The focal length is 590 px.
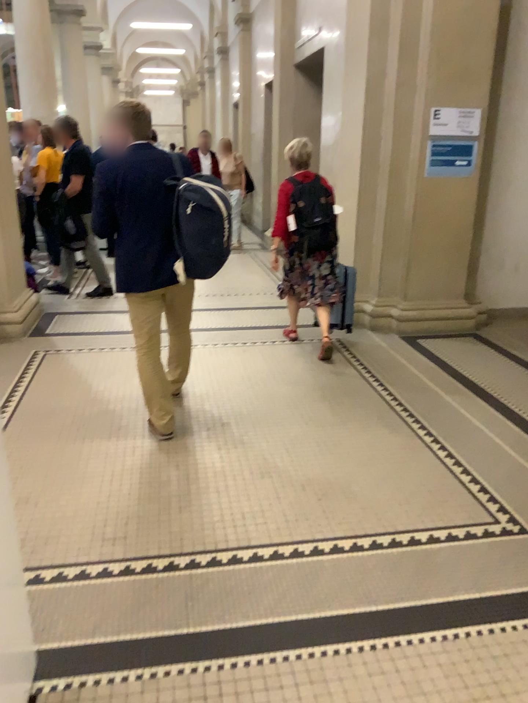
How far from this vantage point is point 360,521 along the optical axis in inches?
97.4

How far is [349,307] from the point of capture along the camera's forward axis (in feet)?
15.5

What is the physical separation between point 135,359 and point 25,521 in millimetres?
1717

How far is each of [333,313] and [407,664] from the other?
2.96 metres

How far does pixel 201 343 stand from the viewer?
4.74 m

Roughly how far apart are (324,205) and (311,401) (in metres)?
1.44

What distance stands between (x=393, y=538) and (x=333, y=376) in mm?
1822

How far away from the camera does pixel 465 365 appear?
437cm

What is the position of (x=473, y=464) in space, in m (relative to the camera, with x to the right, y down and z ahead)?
(1.04, 0.58, 2.94)

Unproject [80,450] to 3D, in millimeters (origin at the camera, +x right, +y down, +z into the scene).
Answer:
(-958, 522, 3029)

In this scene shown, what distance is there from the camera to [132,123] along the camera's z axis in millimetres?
2891

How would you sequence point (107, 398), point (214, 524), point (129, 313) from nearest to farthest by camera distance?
1. point (214, 524)
2. point (129, 313)
3. point (107, 398)

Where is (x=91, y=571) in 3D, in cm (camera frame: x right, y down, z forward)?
(-65, 82, 217)

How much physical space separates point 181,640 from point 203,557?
1.35 ft

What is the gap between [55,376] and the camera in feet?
13.2

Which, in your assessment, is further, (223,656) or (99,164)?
(99,164)

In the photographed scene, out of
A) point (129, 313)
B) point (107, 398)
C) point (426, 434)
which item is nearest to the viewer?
point (129, 313)

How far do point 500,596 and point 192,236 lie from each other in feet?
6.60

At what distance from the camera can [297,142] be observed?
4199 mm

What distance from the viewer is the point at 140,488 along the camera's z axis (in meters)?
2.69

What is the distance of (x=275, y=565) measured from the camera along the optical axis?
2219mm

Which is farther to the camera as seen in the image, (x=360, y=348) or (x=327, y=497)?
(x=360, y=348)

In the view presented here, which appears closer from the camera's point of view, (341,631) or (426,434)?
(341,631)
